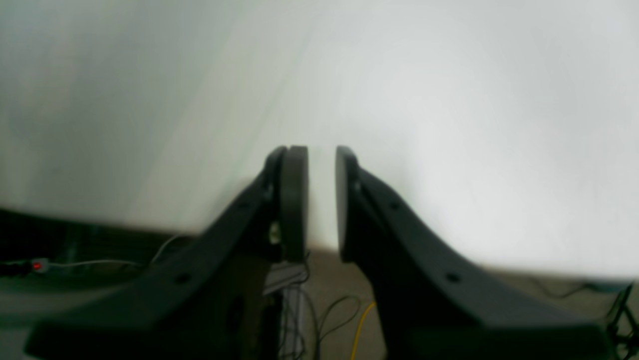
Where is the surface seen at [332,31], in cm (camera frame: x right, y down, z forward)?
(0.8, -9.6, 17.6)

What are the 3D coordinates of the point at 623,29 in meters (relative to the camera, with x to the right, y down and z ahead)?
(0.178, -0.089, 0.156)

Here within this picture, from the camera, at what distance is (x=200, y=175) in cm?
16.7

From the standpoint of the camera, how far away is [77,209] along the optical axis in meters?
0.174

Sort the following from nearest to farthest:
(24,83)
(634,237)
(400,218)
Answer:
(400,218), (634,237), (24,83)

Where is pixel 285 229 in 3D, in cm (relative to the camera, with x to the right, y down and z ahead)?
(-1.2, 1.7, 9.3)

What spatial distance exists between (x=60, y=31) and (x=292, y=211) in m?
0.256

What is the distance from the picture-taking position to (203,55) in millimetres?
186

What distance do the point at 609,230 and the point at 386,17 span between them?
16.9 centimetres

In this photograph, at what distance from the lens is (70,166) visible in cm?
18.1

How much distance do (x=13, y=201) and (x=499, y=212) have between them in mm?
305

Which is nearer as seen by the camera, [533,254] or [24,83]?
[533,254]

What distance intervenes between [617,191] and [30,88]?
1.244ft

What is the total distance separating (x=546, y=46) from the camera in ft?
0.519

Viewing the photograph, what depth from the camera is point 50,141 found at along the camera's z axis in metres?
0.187

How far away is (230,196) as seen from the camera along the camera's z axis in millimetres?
163

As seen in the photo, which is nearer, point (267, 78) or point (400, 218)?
point (400, 218)

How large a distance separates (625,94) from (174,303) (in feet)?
0.750

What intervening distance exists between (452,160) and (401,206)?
86 mm

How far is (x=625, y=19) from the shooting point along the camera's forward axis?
15.7 cm

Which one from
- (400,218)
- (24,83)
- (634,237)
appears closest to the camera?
(400,218)

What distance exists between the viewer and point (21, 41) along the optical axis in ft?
0.686

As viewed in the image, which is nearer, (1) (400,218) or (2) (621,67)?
(1) (400,218)
